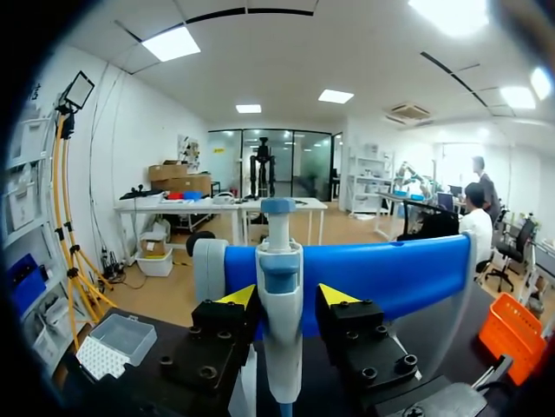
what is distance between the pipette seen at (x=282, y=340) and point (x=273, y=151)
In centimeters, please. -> 575.4 cm.
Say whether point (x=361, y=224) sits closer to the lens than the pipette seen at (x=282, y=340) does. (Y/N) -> N.
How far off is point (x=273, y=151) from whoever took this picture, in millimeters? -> 5429 mm.
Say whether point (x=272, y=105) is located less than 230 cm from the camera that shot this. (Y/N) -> N.
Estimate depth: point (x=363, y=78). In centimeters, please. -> 207.6 cm.
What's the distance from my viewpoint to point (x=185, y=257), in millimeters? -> 2025 mm.
